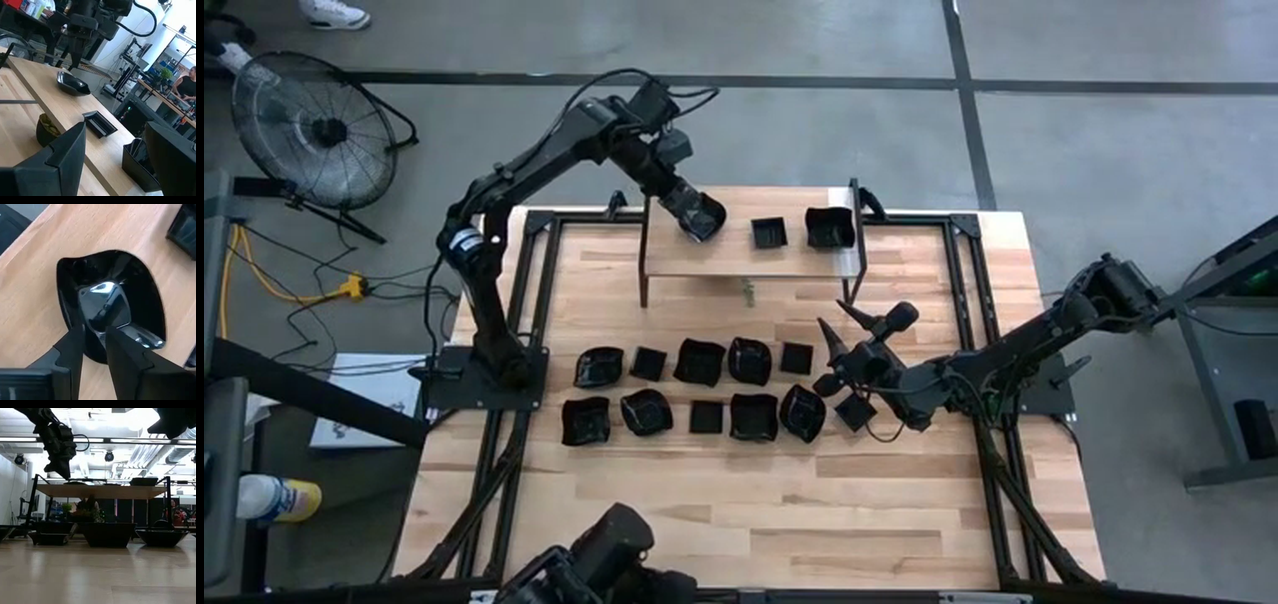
From the hand's current position, the rounded glossy plate @ (x=115, y=310) is to the right.
Relative to where the jaws point in the wrist view, the rounded glossy plate @ (x=115, y=310) is 0.2 centimetres up.
The remaining forward travel before the fingers are even with the rounded glossy plate @ (x=115, y=310) is 3.5 centimetres.
